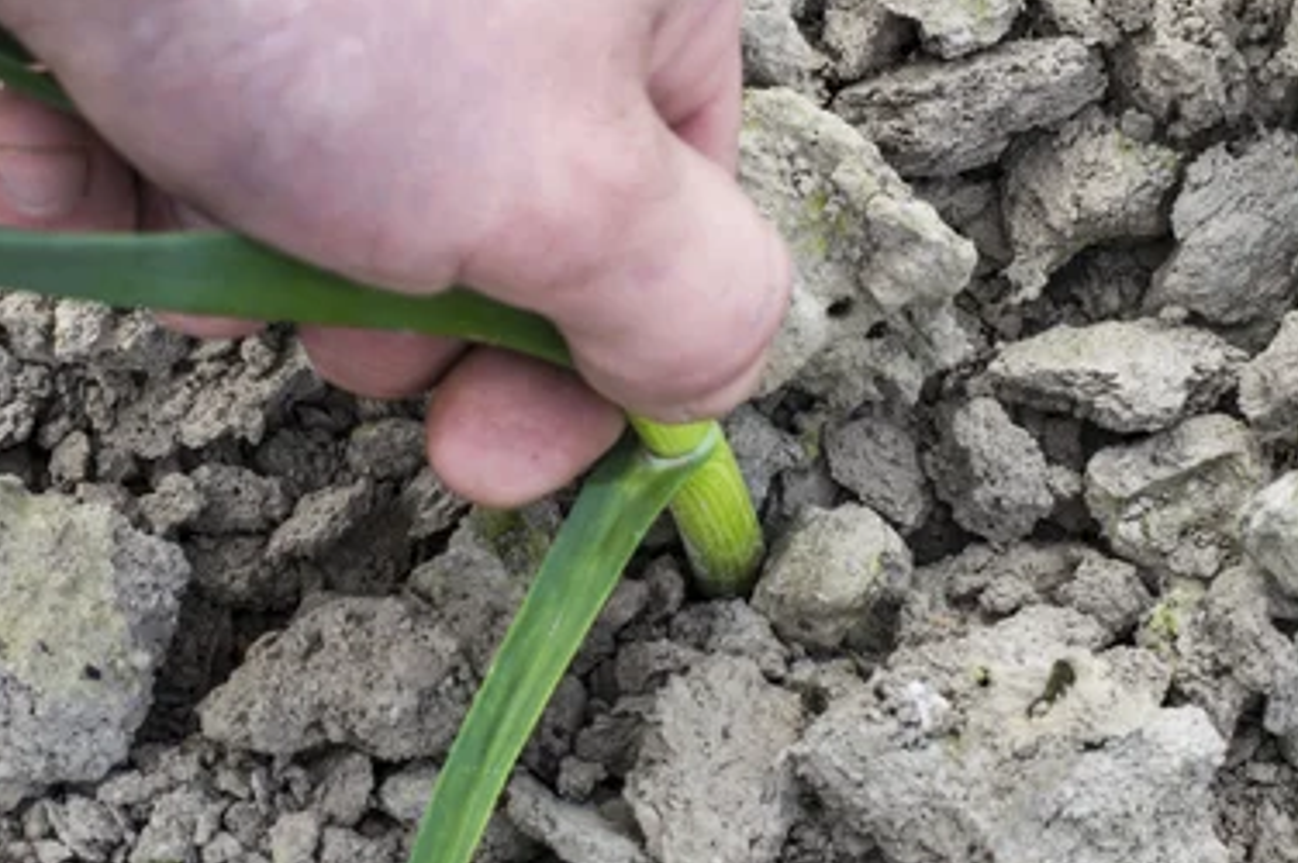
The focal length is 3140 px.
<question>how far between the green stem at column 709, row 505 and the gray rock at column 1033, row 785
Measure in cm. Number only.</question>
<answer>7.4</answer>
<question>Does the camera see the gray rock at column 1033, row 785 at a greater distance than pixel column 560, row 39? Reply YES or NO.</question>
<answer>YES</answer>
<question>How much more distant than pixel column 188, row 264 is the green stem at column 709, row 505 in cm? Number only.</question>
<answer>11.0</answer>
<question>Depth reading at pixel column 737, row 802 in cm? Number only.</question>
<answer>53.8</answer>
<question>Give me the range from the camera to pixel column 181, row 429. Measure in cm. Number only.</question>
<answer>58.3</answer>
